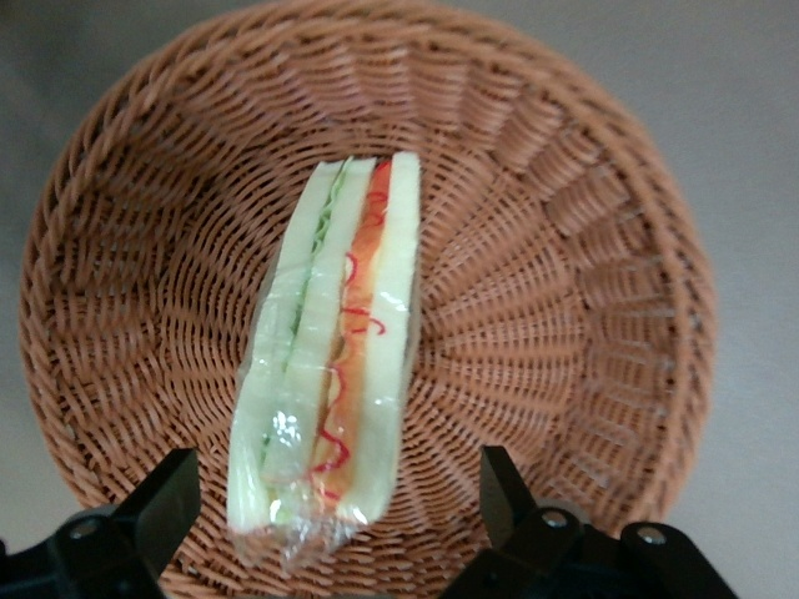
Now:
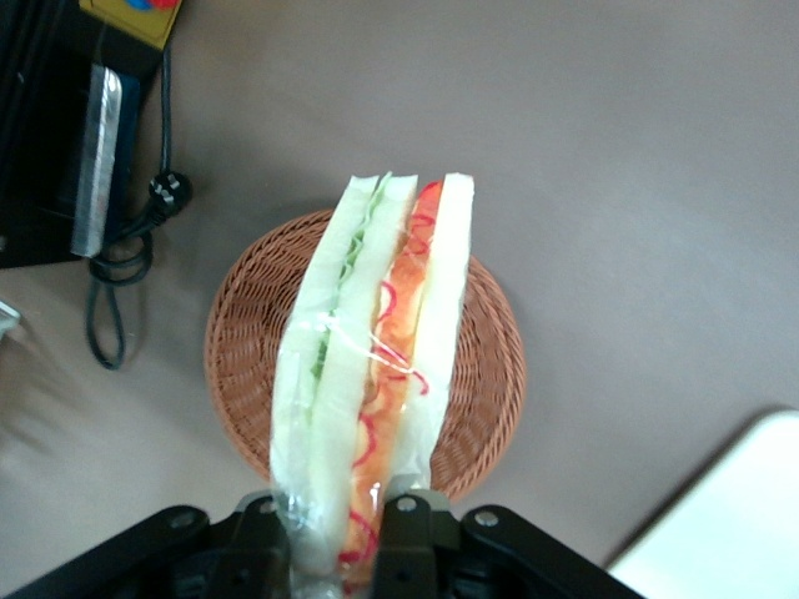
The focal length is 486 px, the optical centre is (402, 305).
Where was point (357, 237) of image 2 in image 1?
moved
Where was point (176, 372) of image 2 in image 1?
out of view
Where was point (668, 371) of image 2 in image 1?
out of view
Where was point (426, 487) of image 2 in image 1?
moved
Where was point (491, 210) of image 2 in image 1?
[699, 156]
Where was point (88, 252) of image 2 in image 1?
out of view
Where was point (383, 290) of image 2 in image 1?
moved
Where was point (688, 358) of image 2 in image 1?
out of view
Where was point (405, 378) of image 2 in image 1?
moved
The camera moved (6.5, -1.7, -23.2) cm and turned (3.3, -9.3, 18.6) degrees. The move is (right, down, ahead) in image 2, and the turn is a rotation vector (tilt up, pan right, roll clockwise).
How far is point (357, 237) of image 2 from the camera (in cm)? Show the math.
In image 1: it moved, so can't triangulate
Estimated depth ≈ 16.0 cm
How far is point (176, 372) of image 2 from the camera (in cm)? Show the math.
In image 1: out of view, so can't triangulate
Estimated depth ≈ 52.4 cm
